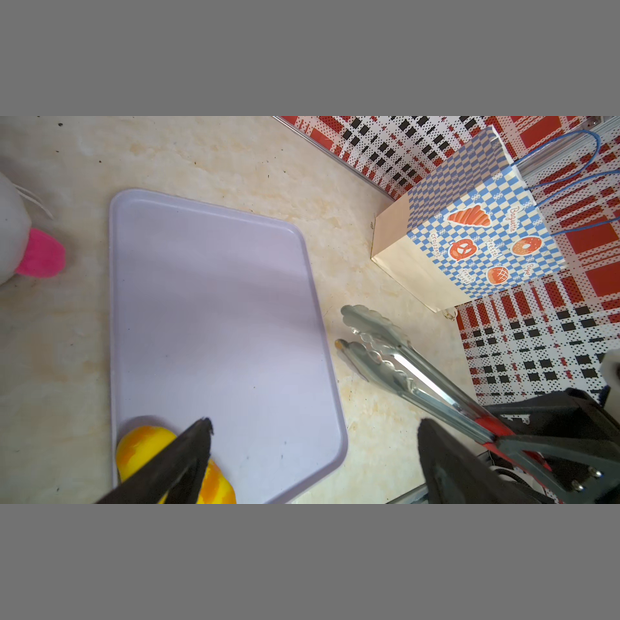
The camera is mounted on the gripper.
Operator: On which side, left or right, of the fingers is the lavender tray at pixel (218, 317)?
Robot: Left.
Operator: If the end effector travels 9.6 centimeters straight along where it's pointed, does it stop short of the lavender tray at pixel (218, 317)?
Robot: Yes.
